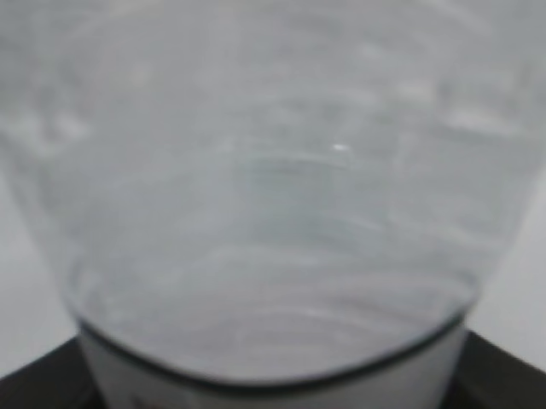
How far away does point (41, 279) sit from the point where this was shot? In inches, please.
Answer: Roughly 10.6 inches from the viewpoint.
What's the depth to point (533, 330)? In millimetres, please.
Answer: The camera is 215 millimetres from point (533, 330).
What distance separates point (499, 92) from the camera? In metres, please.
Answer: It's about 0.345 metres away.
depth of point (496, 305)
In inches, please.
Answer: About 9.0 inches from the camera.
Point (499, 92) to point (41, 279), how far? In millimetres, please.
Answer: Looks like 367 millimetres.
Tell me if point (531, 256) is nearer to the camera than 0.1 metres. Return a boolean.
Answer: false
